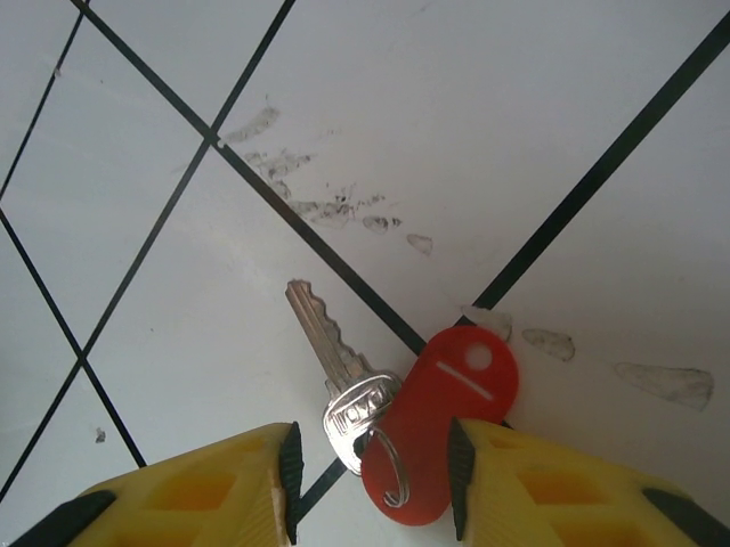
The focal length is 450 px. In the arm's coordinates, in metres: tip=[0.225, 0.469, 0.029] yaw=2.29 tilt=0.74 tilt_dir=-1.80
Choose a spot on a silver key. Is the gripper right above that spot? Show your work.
Silver key: pixel (329, 348)
Going straight down, the gripper lands at: (397, 433)
Offset right in the picture ~ -0.020 m
Offset up in the picture ~ 0.019 m
Picture right, in the arm's axes = (cos(yaw), sin(yaw)) = (cos(2.29), sin(2.29)) = (-0.659, 0.752)
Picture up, in the arm's axes = (-sin(yaw), cos(yaw)) = (-0.752, -0.659)
Move = offset right * picture right + offset up * picture up = -0.020 * (-0.659, 0.752) + 0.019 * (-0.752, -0.659) = (-0.001, -0.028) m
Target = tip + move = (0.225, 0.469) + (-0.001, -0.028) = (0.224, 0.441) m
Distance to move = sqrt((-0.001)**2 + (-0.028)**2) = 0.028 m
Lined up (within 0.02 m)? 0.028 >= 0.02, so no
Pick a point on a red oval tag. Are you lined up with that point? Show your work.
Red oval tag: pixel (462, 399)
Going straight down, the gripper lands at: (397, 433)
Offset right in the picture ~ 0.015 m
Offset up in the picture ~ 0.008 m
Picture right, in the arm's axes = (cos(yaw), sin(yaw)) = (cos(2.29), sin(2.29)) = (-0.659, 0.752)
Picture up, in the arm's axes = (-sin(yaw), cos(yaw)) = (-0.752, -0.659)
Move = offset right * picture right + offset up * picture up = 0.015 * (-0.659, 0.752) + 0.008 * (-0.752, -0.659) = (-0.016, 0.006) m
Target = tip + move = (0.225, 0.469) + (-0.016, 0.006) = (0.209, 0.475) m
Distance to move = sqrt((-0.016)**2 + 0.006**2) = 0.017 m
Lined up (within 0.02 m)? 0.017 < 0.02, so yes
